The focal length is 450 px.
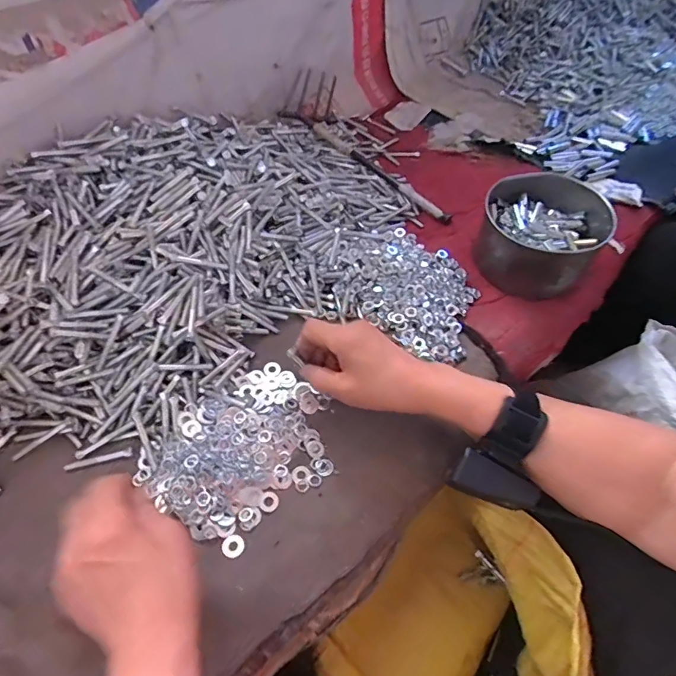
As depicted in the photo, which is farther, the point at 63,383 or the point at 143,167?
the point at 143,167

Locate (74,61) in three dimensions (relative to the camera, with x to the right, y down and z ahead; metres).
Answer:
(-0.285, -0.299, 0.486)

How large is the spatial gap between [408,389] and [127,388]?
10.49 inches

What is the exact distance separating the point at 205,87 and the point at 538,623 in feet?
2.402

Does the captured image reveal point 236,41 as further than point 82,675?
Yes

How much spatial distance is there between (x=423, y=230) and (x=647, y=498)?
412 mm

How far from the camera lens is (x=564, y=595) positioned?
396 mm

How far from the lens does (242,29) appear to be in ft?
1.972

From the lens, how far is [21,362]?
431 millimetres

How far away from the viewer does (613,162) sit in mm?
694

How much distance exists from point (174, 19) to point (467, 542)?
27.67 inches

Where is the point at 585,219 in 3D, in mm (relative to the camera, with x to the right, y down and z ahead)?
(304, -145, 552)

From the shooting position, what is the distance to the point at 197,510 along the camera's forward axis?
37.4 centimetres

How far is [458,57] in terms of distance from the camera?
90.1 cm

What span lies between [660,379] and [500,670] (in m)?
0.426

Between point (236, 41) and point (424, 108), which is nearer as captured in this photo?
point (236, 41)

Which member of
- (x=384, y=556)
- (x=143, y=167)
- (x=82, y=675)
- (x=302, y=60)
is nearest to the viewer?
(x=82, y=675)

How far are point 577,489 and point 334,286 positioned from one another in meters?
0.319

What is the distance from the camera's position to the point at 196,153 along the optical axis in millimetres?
537

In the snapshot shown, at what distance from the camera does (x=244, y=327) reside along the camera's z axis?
0.477m

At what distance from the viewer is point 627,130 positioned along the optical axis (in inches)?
29.35

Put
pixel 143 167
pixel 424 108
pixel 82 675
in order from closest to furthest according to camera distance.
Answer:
pixel 82 675, pixel 143 167, pixel 424 108

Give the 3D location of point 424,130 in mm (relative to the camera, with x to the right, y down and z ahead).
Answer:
(149, -356, 772)
